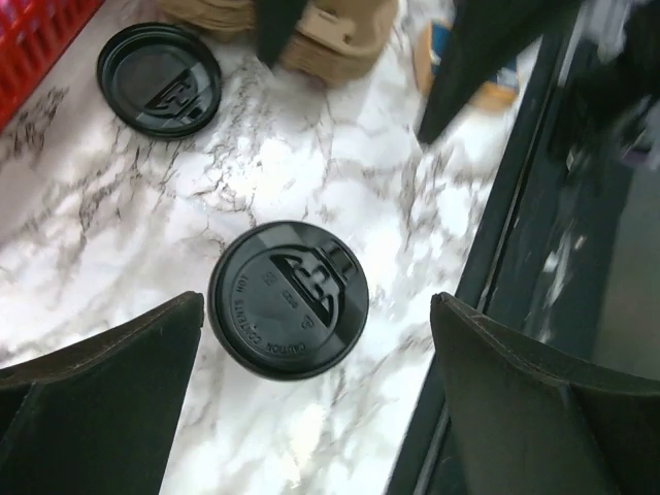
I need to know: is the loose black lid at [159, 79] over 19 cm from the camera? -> yes
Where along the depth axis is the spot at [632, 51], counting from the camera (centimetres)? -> Depth: 40.2 cm.
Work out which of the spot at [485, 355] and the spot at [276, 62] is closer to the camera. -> Going with the spot at [485, 355].
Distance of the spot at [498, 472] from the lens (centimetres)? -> Approximately 9.2 cm.
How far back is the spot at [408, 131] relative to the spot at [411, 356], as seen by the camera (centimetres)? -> Around 5.6 cm, I think.
